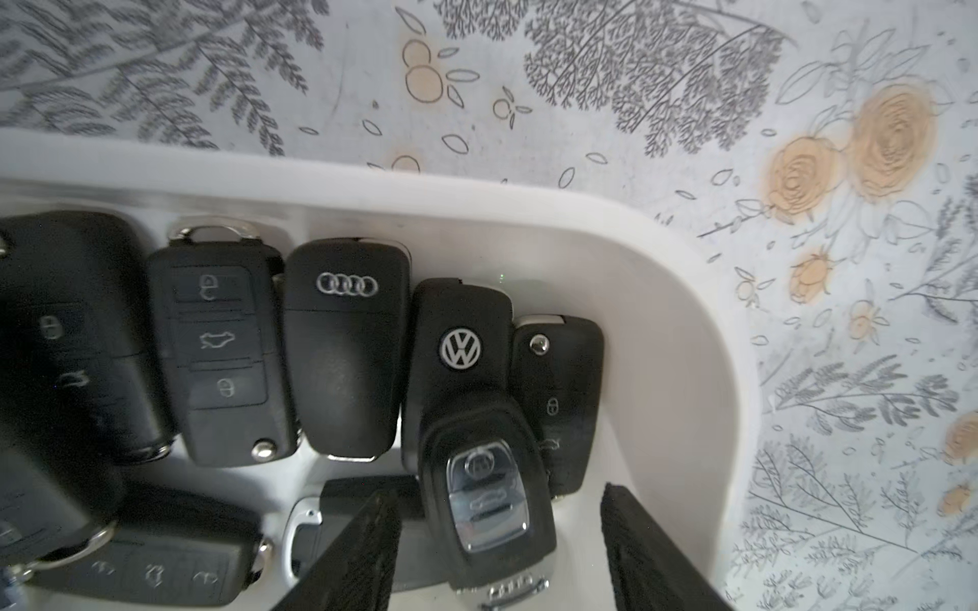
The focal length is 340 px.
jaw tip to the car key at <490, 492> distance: 1.2 cm.
